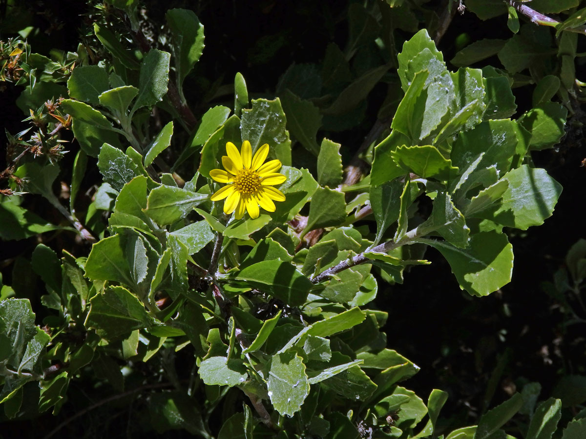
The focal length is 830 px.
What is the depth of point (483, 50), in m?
0.392
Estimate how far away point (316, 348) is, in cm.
31.6
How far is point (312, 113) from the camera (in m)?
0.396
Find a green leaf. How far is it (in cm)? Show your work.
Position in the image: (525, 199)
Edge pixels: (492, 220), (553, 179)
Size in the image = √((553 − 492)² + (220 − 179)²) = 73 px
Actual size ≈ 2.8 cm
Depth = focal length × actual size ÷ size in the image = 830 × 2.8 ÷ 73 = 31.8 cm
